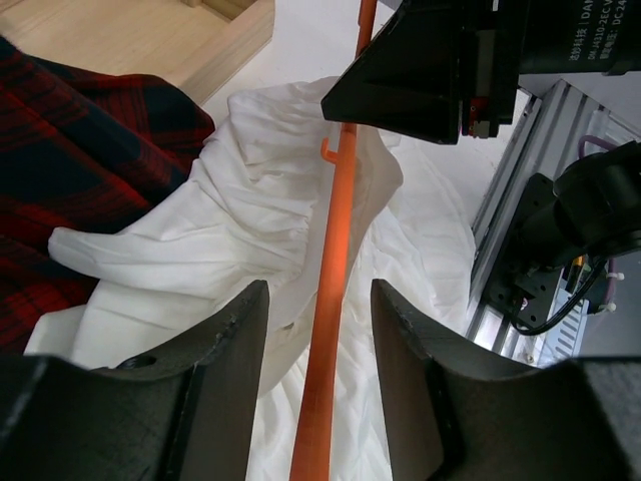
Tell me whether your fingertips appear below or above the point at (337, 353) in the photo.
above
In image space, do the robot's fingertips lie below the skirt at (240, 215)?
yes
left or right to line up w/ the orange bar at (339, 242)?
right
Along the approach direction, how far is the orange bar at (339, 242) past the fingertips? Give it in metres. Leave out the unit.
0.027
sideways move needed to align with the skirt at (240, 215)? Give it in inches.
left by 2.1
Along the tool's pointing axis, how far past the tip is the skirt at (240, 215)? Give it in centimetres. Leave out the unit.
12.2
